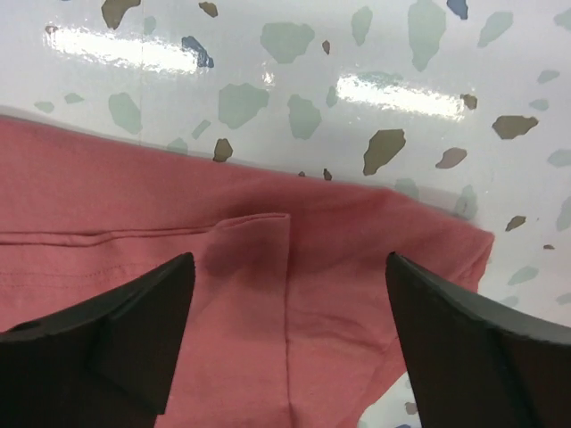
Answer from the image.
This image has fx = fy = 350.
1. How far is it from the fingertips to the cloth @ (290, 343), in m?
The gap from the gripper tips to the cloth @ (290, 343) is around 0.063 metres.
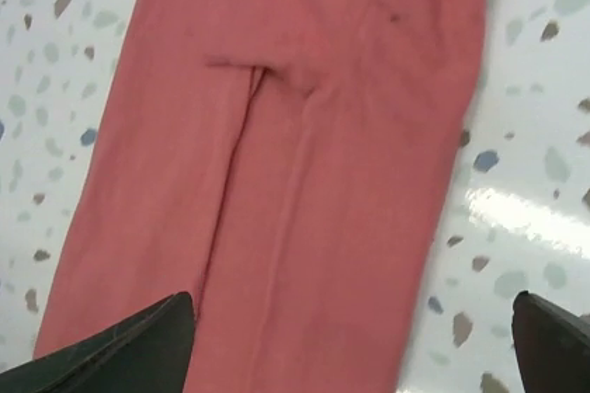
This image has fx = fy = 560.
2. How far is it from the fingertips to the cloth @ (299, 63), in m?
The gap from the gripper tips to the cloth @ (299, 63) is around 0.262 metres.
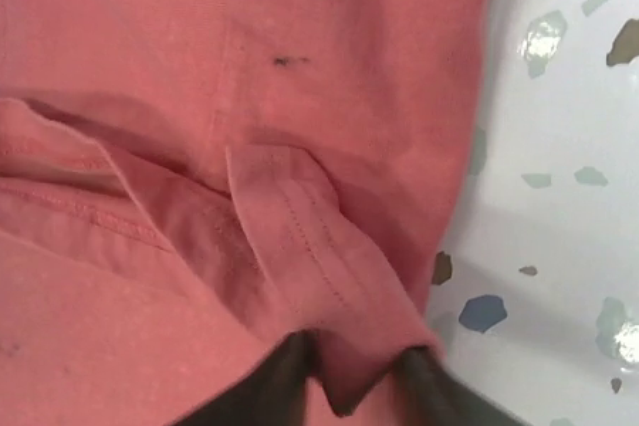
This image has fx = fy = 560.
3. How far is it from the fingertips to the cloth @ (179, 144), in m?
The gap from the gripper tips to the cloth @ (179, 144) is around 0.091 metres.
